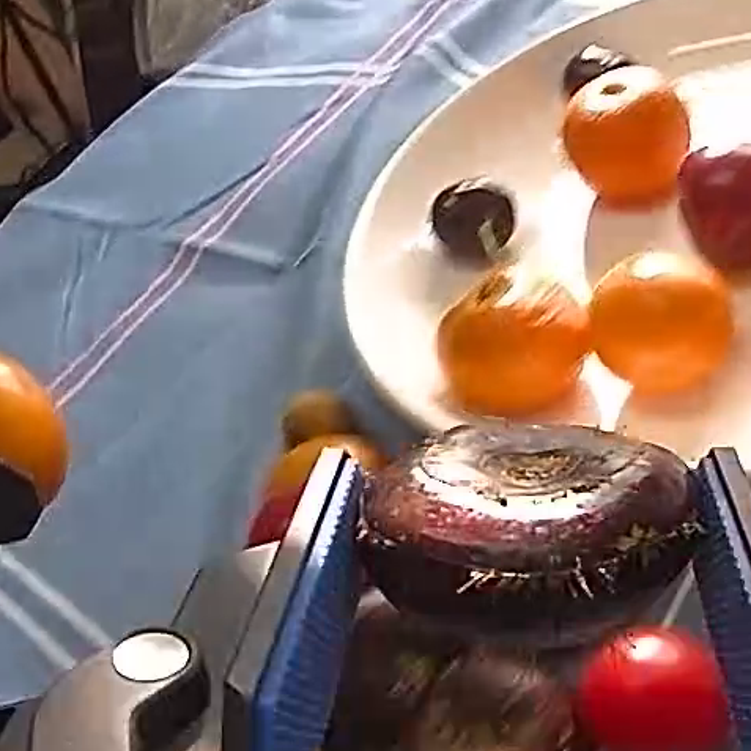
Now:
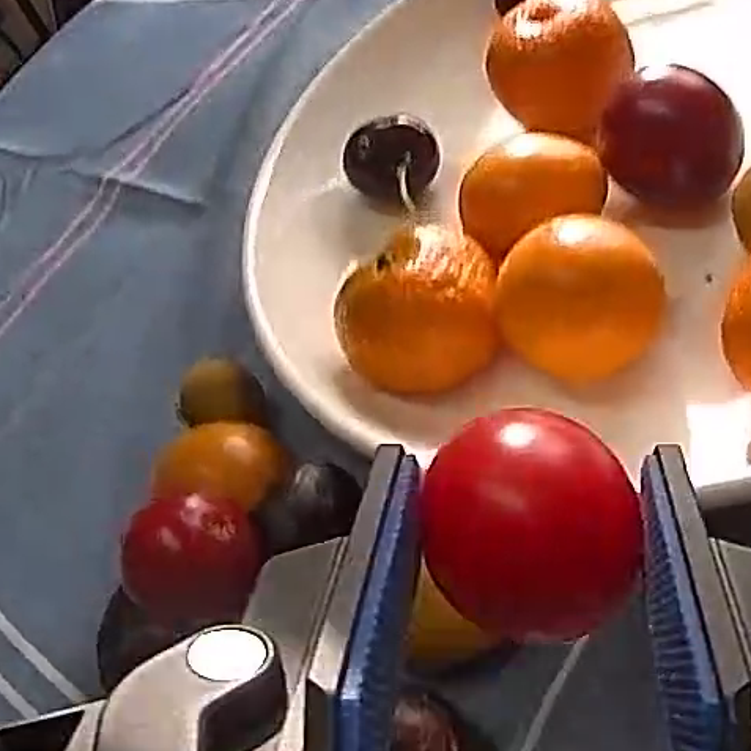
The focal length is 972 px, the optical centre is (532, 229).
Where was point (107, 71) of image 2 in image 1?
[180, 148]
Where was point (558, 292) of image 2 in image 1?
[644, 313]
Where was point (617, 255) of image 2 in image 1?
[691, 286]
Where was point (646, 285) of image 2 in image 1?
[716, 311]
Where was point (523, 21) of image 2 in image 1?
[594, 96]
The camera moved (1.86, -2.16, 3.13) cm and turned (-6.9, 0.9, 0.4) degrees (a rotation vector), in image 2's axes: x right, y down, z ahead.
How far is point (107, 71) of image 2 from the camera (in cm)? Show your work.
In image 1: (180, 148)
Lens distortion: too large to triangulate
Depth by eye ~ 47.5 cm
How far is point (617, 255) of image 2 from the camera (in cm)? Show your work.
In image 1: (691, 286)
Lens distortion: small
Without the rotation = (691, 286) rotated by (6.9, -0.9, -0.4) degrees = (675, 168)
Disparity in y = 168 - 255 = -87 px
Pixels from centre = 168 - 229 = -61 px
Depth = (focal length * move down - pixels from centre * move ahead) / disparity = (972 * (-2.16) - (-61) * 3.13) / (-87) = (-2099.52 - (-190.93)) / (-87) = -1908.59 / (-87) = 21.9 cm
